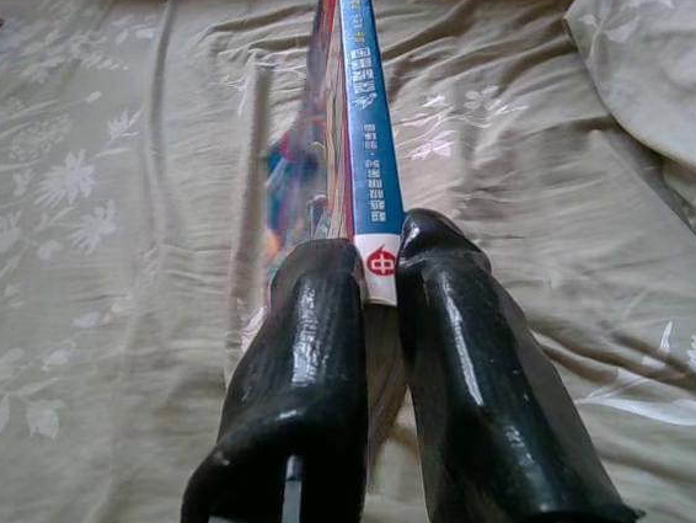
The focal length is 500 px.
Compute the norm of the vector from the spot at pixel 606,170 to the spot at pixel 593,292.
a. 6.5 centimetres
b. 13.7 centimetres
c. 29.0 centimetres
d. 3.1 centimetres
b
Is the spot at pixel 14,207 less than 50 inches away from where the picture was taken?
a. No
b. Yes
b
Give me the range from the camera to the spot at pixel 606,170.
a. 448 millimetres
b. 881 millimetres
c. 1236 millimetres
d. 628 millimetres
a
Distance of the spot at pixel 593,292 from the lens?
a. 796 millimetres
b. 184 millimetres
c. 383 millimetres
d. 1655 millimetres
c
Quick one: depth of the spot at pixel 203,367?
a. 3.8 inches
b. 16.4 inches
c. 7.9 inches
b
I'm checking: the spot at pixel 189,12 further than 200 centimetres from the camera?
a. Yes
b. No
b
